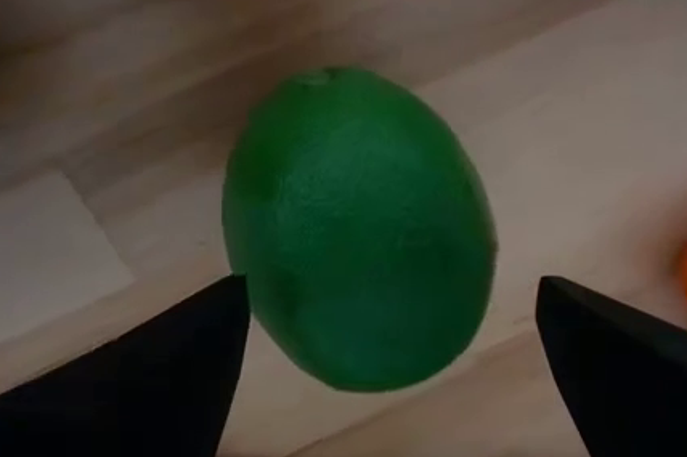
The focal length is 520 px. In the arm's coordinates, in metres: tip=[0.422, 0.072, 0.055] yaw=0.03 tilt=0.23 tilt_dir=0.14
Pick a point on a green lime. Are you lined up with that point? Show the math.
Green lime: pixel (357, 231)
Where the gripper would land: (393, 292)
Error right in the picture ≈ -0.008 m
Error up in the picture ≈ 0.014 m
Picture right, in the arm's axes = (cos(yaw), sin(yaw)) = (cos(0.03), sin(0.03)) = (1.000, 0.030)
Picture up, in the arm's axes = (-sin(yaw), cos(yaw)) = (-0.030, 1.000)
Move = error right × picture right + error up × picture up = -0.008 × (1.000, 0.030) + 0.014 × (-0.030, 1.000) = (-0.008, 0.014) m
Goal = tip + move = (0.422, 0.072) + (-0.008, 0.014) = (0.414, 0.086) m
Distance to move = √((-0.008)² + 0.014²) = 0.016 m
Lined up (within 0.02 m)? 0.016 < 0.02, so yes
